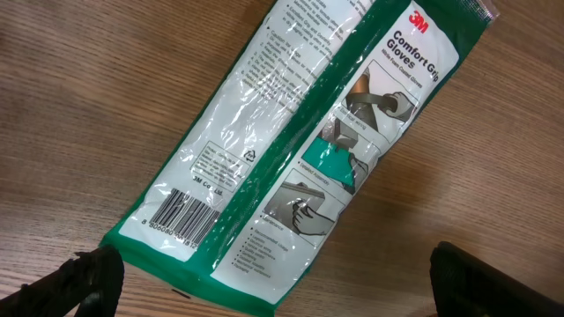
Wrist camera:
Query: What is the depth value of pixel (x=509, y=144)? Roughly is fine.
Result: The depth is 26 centimetres.
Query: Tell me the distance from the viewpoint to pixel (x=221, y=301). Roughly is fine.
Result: Around 21 centimetres.
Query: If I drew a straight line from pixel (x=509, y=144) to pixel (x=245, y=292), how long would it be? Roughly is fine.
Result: Roughly 26 centimetres.
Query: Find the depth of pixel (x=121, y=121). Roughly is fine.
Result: I'd estimate 19 centimetres.
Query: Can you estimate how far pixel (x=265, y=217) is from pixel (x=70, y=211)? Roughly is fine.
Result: I get 13 centimetres.
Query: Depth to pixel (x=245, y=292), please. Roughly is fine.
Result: I'd say 22 centimetres.
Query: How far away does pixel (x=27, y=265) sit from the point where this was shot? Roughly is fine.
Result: It's 19 centimetres away.
